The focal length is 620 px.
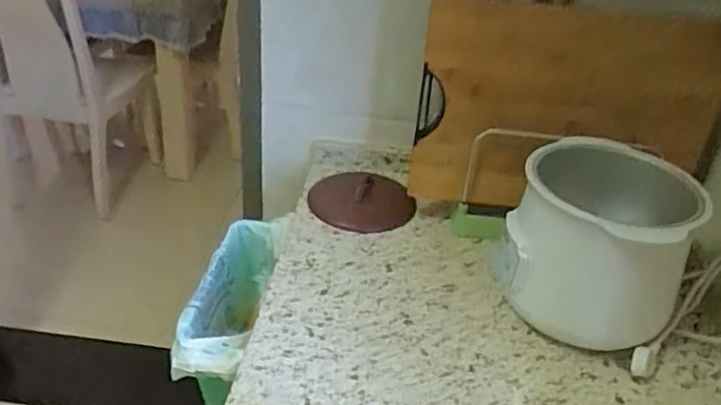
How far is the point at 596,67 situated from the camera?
899 mm

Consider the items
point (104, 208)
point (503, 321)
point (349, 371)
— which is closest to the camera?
point (349, 371)

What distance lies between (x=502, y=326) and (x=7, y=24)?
184.4cm

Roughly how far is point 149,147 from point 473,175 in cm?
189.4

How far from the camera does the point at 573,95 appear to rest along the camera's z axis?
93.6 centimetres

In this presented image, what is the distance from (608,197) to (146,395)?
1.274 m

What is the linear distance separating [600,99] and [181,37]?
5.224 feet

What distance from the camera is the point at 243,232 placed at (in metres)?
0.983

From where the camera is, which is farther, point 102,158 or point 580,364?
point 102,158

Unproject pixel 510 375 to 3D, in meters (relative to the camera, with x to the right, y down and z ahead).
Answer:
(0.171, 0.196, 0.705)

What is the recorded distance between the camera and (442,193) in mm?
944

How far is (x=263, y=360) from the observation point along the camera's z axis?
693 mm

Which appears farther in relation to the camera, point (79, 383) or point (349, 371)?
point (79, 383)

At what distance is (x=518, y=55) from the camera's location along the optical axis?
34.66 inches

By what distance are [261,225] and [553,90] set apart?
49.7cm

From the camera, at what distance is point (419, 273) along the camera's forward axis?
856 mm

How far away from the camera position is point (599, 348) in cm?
73.2

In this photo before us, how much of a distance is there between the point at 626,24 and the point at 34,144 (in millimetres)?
2351

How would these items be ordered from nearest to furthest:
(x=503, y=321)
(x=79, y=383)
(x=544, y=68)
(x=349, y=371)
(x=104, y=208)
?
1. (x=349, y=371)
2. (x=503, y=321)
3. (x=544, y=68)
4. (x=79, y=383)
5. (x=104, y=208)

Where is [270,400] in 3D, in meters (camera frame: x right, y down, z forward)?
(-0.094, 0.207, 0.649)

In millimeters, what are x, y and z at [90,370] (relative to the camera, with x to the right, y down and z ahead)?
(-714, 445, 1642)

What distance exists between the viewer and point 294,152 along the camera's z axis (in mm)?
1139

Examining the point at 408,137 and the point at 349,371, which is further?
the point at 408,137
